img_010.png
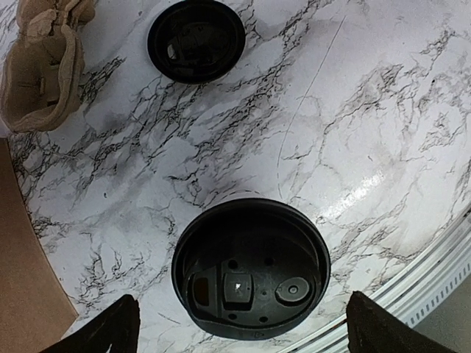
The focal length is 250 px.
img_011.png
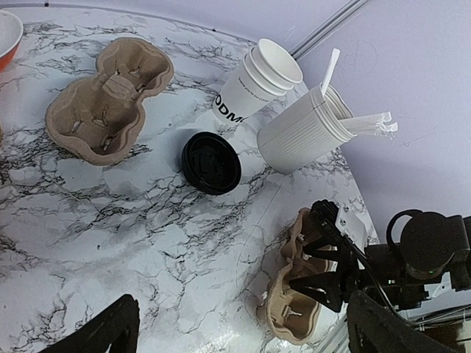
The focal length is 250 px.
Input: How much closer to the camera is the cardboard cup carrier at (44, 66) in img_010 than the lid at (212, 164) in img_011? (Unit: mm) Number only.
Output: 157
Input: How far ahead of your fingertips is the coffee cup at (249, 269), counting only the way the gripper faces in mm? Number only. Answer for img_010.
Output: 24
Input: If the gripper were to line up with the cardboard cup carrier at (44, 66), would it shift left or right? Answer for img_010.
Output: left
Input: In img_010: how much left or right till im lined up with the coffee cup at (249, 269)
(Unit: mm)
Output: right 4
